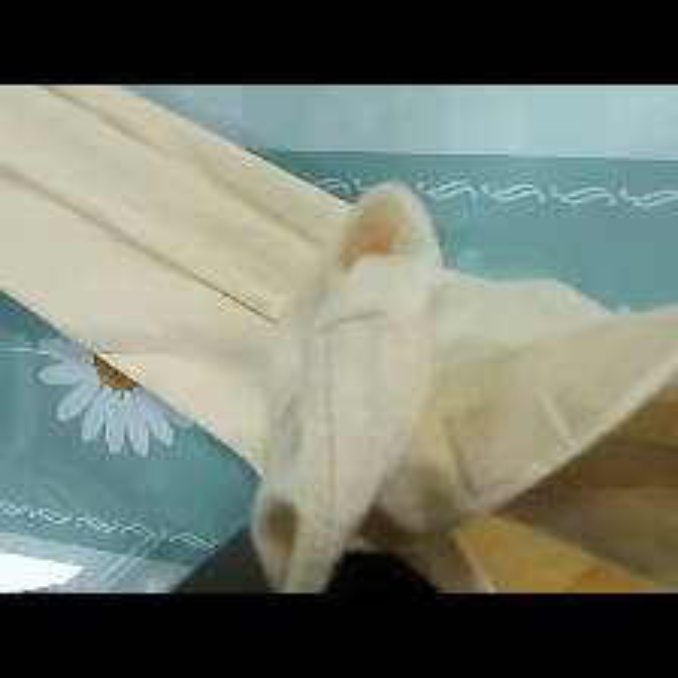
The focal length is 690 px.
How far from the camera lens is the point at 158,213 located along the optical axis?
1.332 feet

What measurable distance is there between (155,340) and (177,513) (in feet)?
0.41

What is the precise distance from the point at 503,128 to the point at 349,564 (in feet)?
0.99

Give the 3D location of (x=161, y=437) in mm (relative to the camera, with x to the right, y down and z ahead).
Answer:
(-89, 40, 464)

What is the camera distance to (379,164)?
1.278ft

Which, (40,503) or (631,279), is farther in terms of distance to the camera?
(40,503)

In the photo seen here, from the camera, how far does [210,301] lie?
40.8cm

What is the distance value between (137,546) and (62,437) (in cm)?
9.3

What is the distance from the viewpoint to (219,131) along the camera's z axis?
16.15 inches

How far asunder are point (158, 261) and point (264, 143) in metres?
0.09

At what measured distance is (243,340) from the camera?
15.91 inches

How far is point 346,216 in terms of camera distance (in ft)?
1.29

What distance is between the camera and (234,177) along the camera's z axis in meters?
0.40

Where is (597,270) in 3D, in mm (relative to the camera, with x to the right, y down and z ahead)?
(161, -56, 370)

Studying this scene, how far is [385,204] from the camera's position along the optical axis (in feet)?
1.28

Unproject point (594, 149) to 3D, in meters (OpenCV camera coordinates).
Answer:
(0.156, -0.118, 0.362)

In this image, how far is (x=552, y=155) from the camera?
14.48 inches

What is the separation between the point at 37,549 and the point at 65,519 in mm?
35

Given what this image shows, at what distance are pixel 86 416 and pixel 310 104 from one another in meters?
0.25

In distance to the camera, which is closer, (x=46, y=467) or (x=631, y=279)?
(x=631, y=279)
